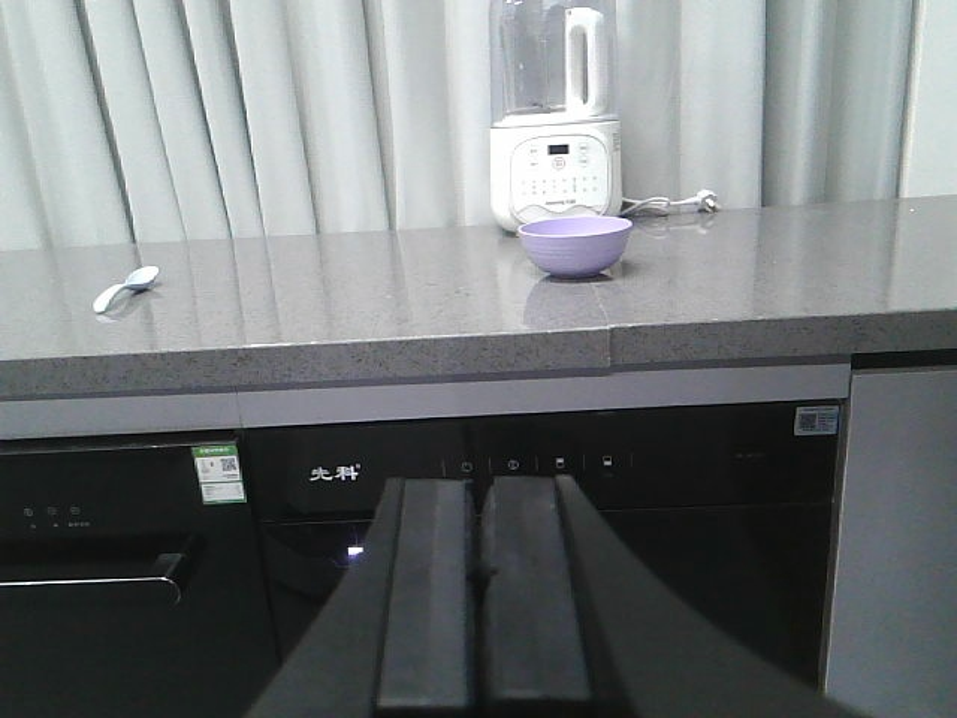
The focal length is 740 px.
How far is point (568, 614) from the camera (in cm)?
8.5
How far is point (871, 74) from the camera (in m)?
1.236
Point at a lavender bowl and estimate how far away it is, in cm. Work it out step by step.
Position in the image: (573, 247)
Endpoints: (525, 250), (625, 244)
Span in pixels = sqrt((625 - 525)^2 + (250 - 244)^2) = 100 px
True span: about 11.5 cm
Distance from the camera = focal length * true span / span in pixels = 740 * 11.5 / 100 = 85.1 cm
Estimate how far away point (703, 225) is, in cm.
115.7
